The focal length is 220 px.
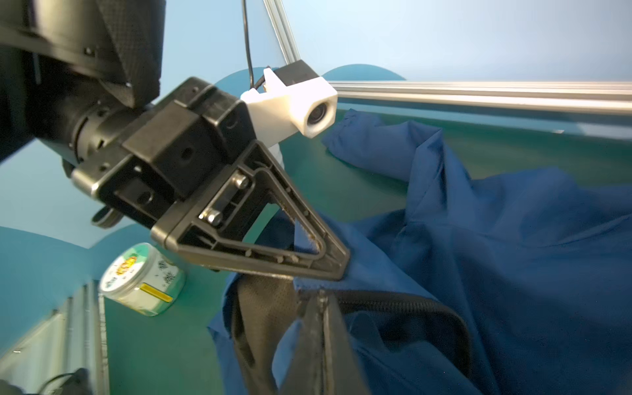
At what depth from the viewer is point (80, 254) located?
489 mm

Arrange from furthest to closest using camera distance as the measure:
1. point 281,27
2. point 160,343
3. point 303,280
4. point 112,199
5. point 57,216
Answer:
point 281,27
point 57,216
point 160,343
point 303,280
point 112,199

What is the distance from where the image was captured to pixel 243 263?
10.1 centimetres

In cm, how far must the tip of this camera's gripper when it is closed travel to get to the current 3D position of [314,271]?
1.7

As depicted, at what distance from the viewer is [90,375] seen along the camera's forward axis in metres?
0.34

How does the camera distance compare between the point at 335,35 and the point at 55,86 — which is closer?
the point at 55,86

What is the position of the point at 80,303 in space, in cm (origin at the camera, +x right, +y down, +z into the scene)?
(-49.1, 23.3, 46.1)

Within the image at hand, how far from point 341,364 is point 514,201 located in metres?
0.27

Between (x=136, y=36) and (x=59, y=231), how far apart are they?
0.60m

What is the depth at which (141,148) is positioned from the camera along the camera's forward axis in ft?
0.28

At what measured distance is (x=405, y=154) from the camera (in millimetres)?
389

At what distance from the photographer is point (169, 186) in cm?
10.1

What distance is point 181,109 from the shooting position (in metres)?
0.09

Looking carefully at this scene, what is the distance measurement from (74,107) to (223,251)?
11.2 centimetres

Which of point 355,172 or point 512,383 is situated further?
point 355,172

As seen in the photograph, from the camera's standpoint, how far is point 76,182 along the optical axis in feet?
0.26

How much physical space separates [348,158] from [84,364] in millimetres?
568

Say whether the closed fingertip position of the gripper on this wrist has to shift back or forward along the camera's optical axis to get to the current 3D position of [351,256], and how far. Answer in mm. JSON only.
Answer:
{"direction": "forward", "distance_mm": 23}

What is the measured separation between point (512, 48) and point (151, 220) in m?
0.52

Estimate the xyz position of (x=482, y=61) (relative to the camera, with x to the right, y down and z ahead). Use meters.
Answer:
(0.294, -0.204, 0.392)

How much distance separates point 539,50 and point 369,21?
0.30 m

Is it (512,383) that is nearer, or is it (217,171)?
(217,171)

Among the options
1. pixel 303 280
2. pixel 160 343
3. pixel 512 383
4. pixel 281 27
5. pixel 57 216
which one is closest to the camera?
pixel 303 280

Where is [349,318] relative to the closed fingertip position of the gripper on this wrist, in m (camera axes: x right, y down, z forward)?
(0.017, 0.010, 0.013)

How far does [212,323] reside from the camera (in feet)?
1.08

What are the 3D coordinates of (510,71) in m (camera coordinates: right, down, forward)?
(0.330, -0.179, 0.375)

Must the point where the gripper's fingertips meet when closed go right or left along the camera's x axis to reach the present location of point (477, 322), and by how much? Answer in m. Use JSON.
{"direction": "right", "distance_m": 0.156}
